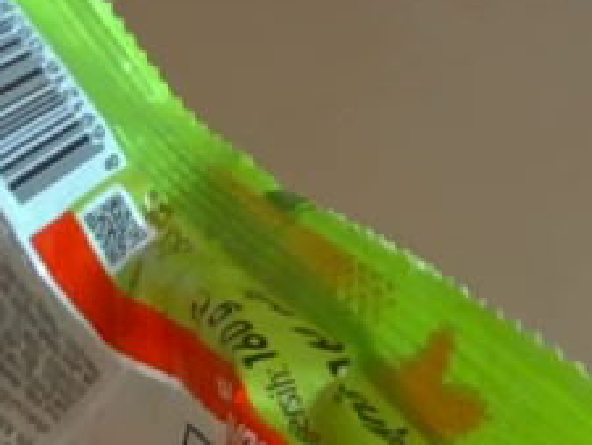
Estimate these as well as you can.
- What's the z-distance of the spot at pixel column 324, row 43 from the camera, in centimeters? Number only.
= 48.3
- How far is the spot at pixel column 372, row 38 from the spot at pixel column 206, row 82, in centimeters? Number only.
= 9.6
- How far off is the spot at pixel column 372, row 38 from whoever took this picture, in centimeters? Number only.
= 48.2
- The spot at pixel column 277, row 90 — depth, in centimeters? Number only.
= 48.9
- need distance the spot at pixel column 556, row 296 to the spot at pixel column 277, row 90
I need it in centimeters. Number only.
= 20.5
